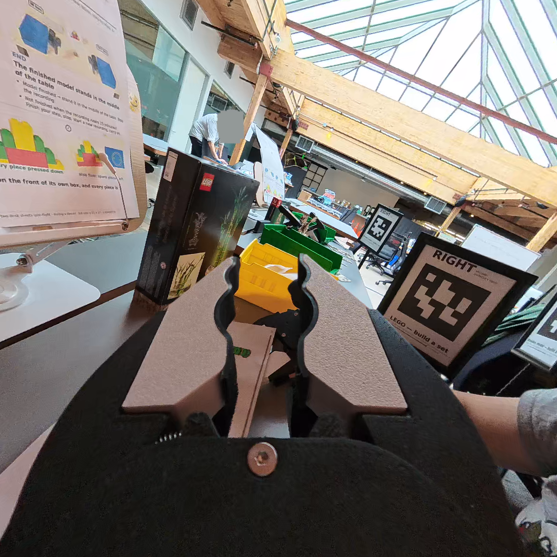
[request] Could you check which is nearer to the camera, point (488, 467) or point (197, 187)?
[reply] point (488, 467)
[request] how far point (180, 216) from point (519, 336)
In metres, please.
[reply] around 1.534 m
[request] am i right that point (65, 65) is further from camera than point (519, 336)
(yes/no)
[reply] no
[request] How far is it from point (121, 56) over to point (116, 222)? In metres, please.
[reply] around 0.213 m
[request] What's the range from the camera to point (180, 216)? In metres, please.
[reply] around 0.367 m
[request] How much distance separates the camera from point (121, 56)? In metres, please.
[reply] around 0.329 m
